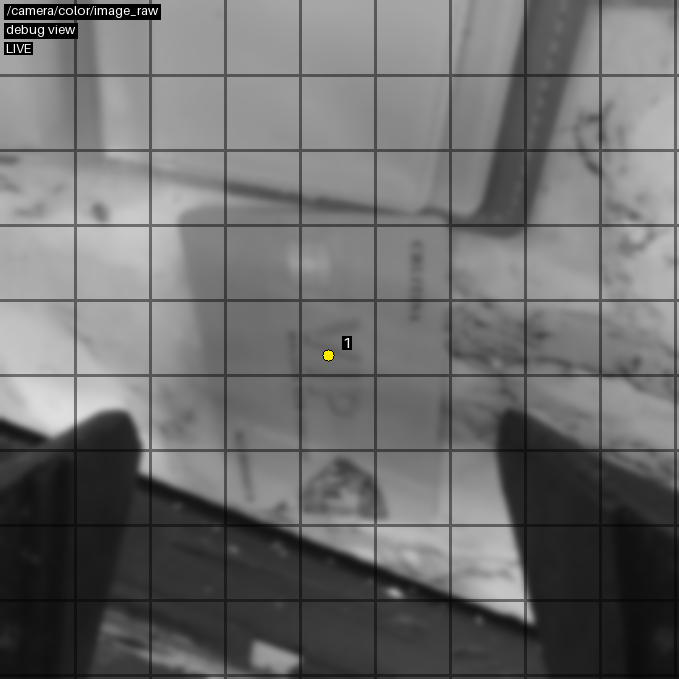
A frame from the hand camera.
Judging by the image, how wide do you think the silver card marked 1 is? 56mm
